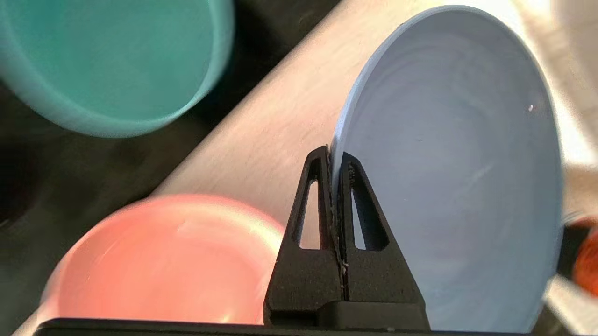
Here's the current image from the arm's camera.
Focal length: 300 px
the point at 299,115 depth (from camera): 231 millimetres.
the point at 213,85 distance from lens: 218 millimetres.
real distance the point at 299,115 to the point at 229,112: 52 millimetres.
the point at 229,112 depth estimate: 224 millimetres.
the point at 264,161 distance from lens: 235 millimetres.
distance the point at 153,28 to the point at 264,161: 117 millimetres.
